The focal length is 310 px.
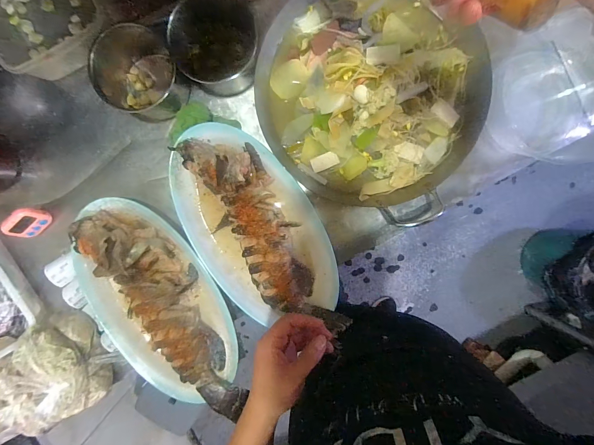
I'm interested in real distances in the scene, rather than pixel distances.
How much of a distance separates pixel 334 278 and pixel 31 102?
651 millimetres

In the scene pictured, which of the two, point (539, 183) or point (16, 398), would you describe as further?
point (539, 183)

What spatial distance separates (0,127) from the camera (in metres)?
0.559

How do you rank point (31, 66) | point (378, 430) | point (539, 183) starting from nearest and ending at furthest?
point (378, 430)
point (31, 66)
point (539, 183)

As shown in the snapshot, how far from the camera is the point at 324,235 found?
0.554 metres

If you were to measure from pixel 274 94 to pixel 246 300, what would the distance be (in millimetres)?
382

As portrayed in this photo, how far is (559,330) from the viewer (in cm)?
125.0

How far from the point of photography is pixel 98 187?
589 mm

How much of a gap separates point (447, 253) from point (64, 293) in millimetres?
1391

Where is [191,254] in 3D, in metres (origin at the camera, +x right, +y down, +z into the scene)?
(-0.196, 0.060, 0.570)

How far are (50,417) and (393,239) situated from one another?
1.216 metres

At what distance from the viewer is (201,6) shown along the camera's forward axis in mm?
500

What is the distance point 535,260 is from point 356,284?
782 mm

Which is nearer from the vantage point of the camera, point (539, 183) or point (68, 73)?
point (68, 73)

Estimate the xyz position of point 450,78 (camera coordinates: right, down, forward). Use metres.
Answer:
(0.274, -0.256, 0.547)

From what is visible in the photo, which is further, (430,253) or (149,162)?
(430,253)

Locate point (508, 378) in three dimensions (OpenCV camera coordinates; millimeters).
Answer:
(805, 593, 1166)

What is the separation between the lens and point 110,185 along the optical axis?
1.928 feet

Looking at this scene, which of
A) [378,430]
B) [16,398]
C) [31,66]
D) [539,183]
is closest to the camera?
[378,430]

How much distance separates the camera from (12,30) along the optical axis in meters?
0.530

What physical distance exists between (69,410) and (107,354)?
0.335ft

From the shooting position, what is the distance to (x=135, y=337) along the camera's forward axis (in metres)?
0.588

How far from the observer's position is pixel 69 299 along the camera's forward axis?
597 millimetres
